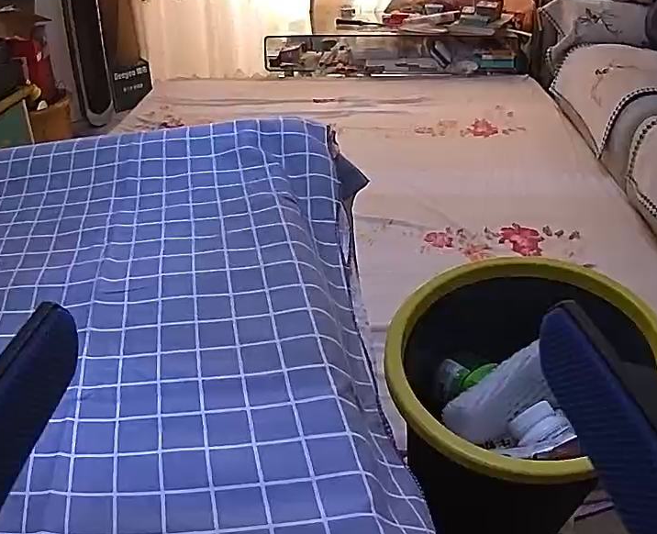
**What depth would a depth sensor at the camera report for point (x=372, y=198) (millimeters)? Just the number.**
1565

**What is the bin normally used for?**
It is normally used for holding trash.

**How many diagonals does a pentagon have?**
A pentagon has five diagonals.

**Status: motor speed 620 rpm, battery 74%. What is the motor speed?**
620 rpm

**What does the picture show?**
It shows a room with a blue checked cloth in front, a black bin with a yellow rim holding some items, and a large surface with a floral cover behind them.

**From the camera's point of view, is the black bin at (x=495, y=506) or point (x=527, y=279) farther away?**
point (x=527, y=279)

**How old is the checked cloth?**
I can't tell its age from the photo.

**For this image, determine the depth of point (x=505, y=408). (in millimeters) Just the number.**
437

